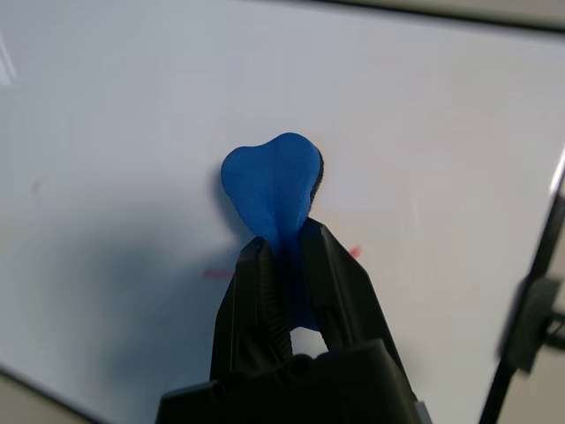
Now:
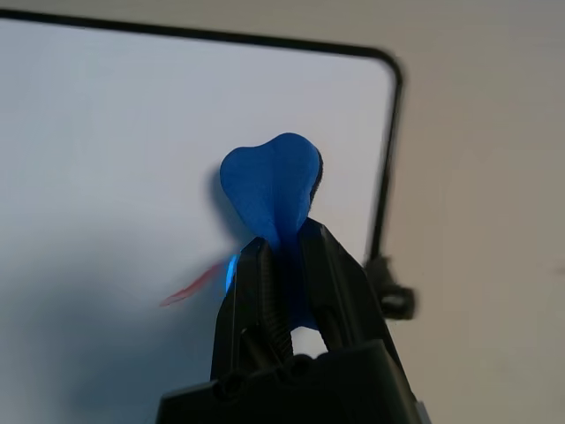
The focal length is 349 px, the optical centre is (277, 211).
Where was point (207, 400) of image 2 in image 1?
on the gripper
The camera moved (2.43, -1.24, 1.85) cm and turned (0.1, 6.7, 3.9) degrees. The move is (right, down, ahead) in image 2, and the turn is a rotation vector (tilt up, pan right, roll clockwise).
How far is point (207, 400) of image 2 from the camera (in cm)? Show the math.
Same point in image 1: it moves with the camera, so can't triangulate
Depth by eye ~ 6.4 cm
